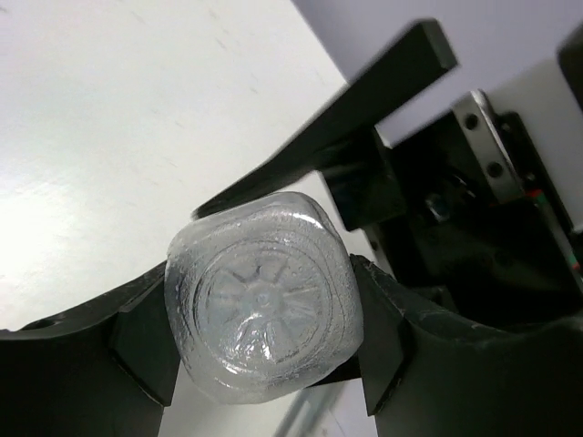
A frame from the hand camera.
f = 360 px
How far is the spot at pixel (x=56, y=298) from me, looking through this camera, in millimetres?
Approximately 290 millimetres
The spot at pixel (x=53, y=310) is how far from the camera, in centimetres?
Approximately 28.7 centimetres
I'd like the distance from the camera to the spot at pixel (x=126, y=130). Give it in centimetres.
Approximately 35.6 centimetres
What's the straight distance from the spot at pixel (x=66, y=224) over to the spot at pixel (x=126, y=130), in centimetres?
Approximately 11.0 centimetres
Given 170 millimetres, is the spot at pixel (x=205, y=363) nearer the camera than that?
Yes
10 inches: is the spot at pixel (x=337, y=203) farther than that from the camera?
No
